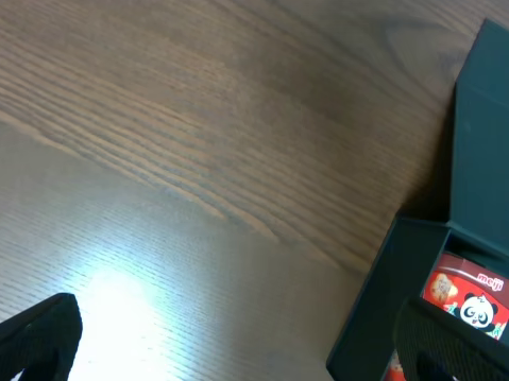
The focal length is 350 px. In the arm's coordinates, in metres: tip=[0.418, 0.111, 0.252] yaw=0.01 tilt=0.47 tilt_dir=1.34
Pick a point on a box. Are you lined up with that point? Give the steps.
Box: at (505, 226)
Where the gripper would land: (203, 222)
Gap right in the image ≈ 0.271 m
Gap up in the image ≈ 0.003 m
Image right, in the arm's axes = (cos(yaw), sin(yaw)) = (cos(0.01), sin(0.01)) = (1.000, 0.010)
Image up, in the arm's axes = (-sin(yaw), cos(yaw)) = (-0.010, 1.000)
Move = gap right · image right + gap up · image up = 0.271 · (1.000, 0.010) + 0.003 · (-0.010, 1.000) = (0.271, 0.006) m
Target = tip + move = (0.418, 0.111) + (0.271, 0.006) = (0.689, 0.117) m
Length of the move = √(0.271² + 0.006²) = 0.271 m
Lined up (within 0.02 m)? 0.271 ≥ 0.02, so no
